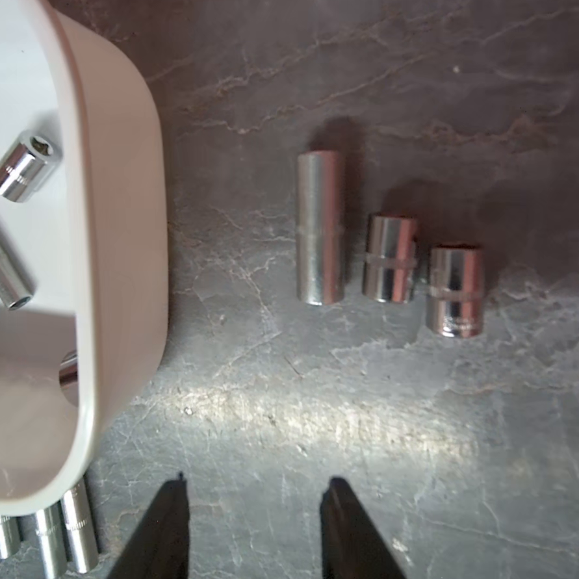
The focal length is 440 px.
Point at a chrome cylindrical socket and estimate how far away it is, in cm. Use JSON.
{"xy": [457, 272], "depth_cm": 13.1}
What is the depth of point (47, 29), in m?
0.109
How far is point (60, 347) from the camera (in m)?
0.211
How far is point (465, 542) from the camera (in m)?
0.160
